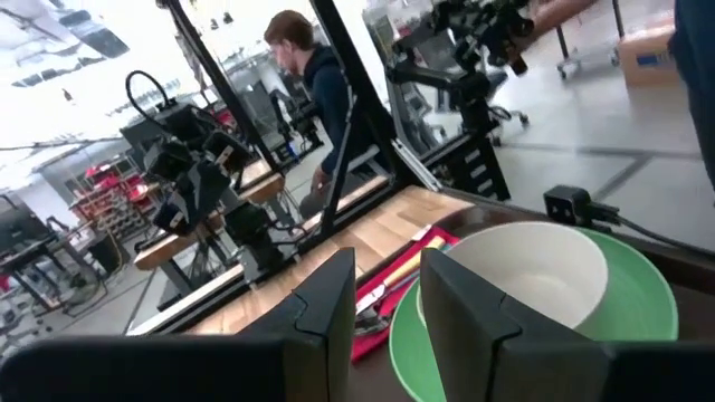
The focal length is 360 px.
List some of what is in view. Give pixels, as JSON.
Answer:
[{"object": "person", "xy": [318, 83]}]

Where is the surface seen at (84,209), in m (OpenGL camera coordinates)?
(-3.367, -0.068, -4.377)

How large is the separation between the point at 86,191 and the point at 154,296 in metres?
1.756

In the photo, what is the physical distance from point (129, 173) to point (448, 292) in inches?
206.84

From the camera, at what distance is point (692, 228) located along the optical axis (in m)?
1.392

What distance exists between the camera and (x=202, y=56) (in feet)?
7.146

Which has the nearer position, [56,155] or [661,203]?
[661,203]

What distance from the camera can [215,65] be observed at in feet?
7.190

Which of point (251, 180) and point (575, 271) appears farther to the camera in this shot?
point (251, 180)

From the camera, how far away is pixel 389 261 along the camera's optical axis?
57.6cm

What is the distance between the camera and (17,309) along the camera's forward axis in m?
4.085

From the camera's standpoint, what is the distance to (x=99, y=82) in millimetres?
4055

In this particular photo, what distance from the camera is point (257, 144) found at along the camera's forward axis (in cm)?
227.6

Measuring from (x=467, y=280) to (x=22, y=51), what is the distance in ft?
17.479

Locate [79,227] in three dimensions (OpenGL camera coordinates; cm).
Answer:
(-343.3, -28.7, -439.1)

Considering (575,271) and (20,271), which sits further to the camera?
(20,271)

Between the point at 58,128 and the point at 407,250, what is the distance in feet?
16.344

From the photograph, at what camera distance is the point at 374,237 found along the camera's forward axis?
71.4 cm
